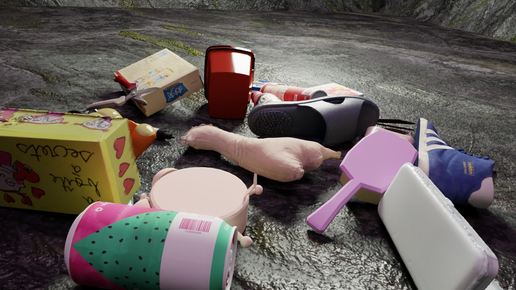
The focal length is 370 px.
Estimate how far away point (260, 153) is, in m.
0.642
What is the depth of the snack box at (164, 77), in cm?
90.1
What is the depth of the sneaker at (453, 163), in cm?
63.8
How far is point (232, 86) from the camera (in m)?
0.827
